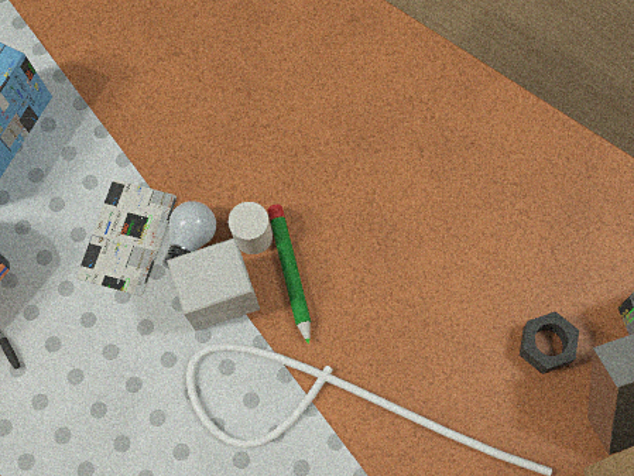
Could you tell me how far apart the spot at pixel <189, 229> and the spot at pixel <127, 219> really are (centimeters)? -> 6.7
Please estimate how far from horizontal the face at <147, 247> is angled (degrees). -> 0
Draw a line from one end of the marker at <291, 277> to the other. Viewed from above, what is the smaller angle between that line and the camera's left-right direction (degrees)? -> 76
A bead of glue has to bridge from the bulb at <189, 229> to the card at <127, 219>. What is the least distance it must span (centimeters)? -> 1.2
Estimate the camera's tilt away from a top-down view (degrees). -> 20
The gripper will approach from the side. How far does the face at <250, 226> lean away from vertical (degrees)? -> 90
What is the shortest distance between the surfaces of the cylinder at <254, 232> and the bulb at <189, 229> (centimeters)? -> 1.2
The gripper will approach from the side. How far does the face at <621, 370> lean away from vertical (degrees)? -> 65
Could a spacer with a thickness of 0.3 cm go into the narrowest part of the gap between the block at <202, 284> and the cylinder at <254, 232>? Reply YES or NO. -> YES
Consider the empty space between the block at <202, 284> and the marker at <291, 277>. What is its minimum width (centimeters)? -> 2.4
